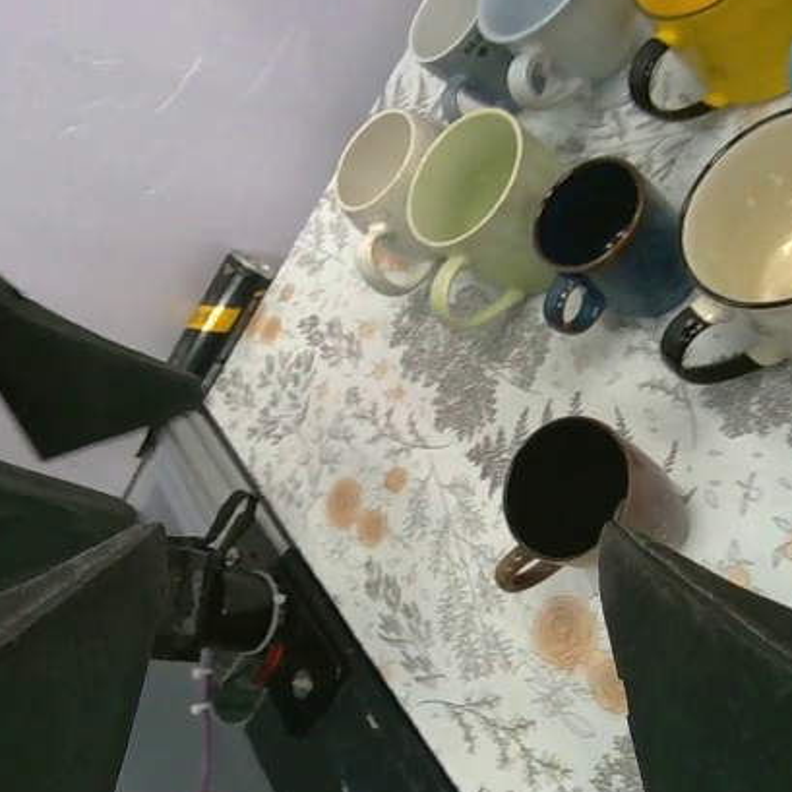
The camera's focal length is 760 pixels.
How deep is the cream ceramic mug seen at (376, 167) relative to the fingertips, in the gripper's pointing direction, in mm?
410 mm.

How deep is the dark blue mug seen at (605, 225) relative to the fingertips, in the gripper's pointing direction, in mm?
254 mm.

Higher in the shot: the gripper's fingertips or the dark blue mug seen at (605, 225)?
The dark blue mug seen at (605, 225).

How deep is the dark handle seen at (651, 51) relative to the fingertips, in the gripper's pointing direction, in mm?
317 mm.

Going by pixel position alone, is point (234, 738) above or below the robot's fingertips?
Below.

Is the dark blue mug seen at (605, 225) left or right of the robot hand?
Right.

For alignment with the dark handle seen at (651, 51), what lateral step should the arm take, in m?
0.133 m right.

